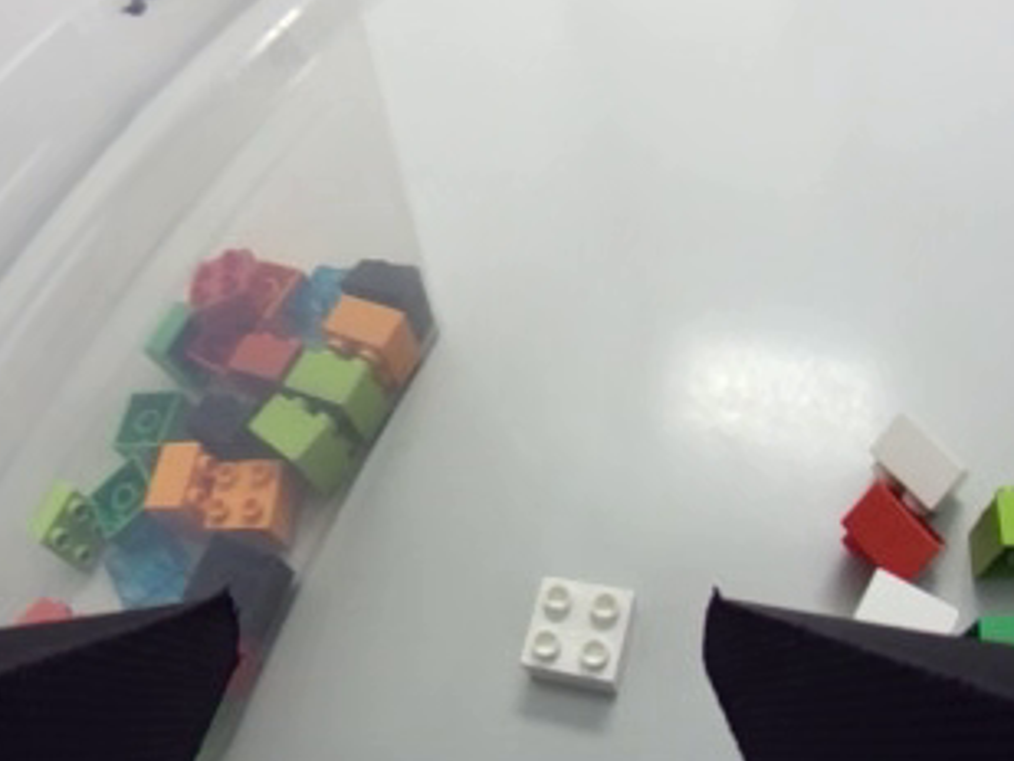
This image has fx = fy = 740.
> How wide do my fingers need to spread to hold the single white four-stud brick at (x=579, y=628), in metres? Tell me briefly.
The single white four-stud brick at (x=579, y=628) is approximately 0.03 m in width.
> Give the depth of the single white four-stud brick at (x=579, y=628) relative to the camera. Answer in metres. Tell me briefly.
The distance between the lens and the single white four-stud brick at (x=579, y=628) is 0.23 m.
